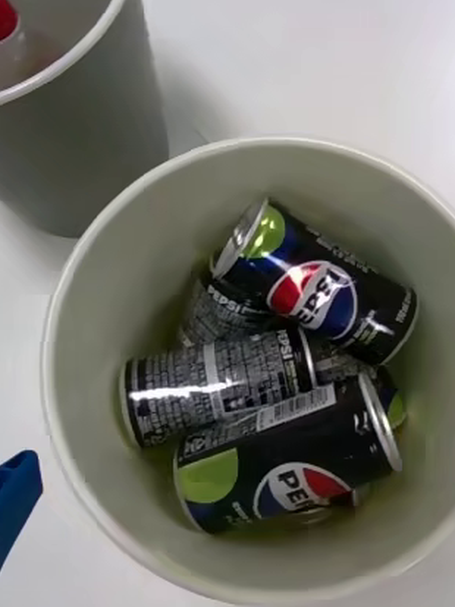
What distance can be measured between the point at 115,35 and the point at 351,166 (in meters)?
0.155

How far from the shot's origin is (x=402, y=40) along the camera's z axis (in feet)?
1.803

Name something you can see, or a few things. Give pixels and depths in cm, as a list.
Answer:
- can (282, 464): 27.5 cm
- gray bin (55, 140): 35.9 cm
- green bin (99, 266): 28.8 cm

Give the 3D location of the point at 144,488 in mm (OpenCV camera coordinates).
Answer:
(-41, 92, 289)

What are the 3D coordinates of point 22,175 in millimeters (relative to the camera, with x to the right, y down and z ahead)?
(-137, -86, 391)

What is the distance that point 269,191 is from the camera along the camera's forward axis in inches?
12.40

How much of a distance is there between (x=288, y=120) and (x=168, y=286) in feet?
0.869

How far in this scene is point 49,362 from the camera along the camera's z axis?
26.1 centimetres

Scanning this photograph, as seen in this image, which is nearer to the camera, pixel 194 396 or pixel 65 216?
pixel 194 396

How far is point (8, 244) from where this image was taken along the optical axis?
0.529m

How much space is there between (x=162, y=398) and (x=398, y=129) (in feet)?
1.171

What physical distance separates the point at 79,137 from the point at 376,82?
30.6cm

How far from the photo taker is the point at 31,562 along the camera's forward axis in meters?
0.445

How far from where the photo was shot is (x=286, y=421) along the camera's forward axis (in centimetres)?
28.0

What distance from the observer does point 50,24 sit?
1.389 ft

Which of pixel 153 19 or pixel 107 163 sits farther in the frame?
pixel 153 19

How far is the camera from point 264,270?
30.0cm
